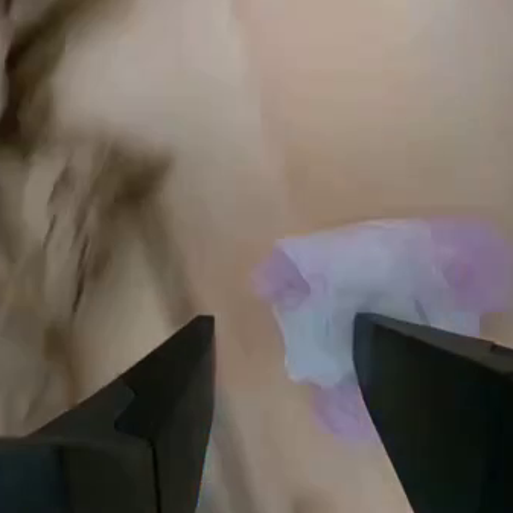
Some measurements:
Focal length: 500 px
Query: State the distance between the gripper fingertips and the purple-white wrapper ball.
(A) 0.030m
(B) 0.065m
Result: (A) 0.030m
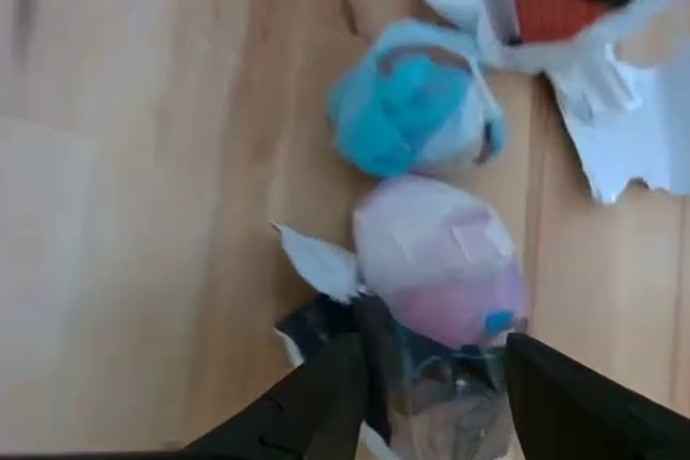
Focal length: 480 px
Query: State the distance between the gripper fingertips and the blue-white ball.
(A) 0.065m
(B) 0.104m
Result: (A) 0.065m
